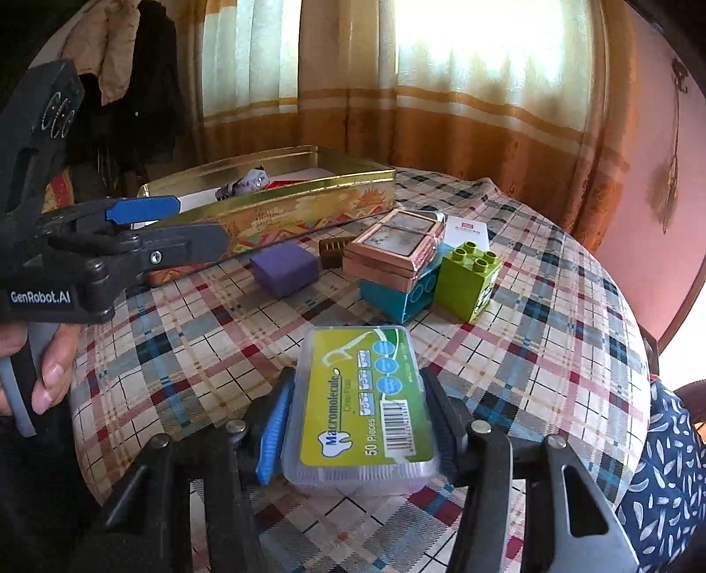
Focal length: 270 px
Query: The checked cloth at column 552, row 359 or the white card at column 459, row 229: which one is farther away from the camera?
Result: the white card
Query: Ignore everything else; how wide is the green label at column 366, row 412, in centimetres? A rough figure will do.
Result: 4 cm
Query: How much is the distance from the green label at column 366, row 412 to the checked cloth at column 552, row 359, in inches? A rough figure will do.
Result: 5 in
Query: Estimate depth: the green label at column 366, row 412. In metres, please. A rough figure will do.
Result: 0.09 m
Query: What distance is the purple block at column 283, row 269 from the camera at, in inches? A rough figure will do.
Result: 7 in
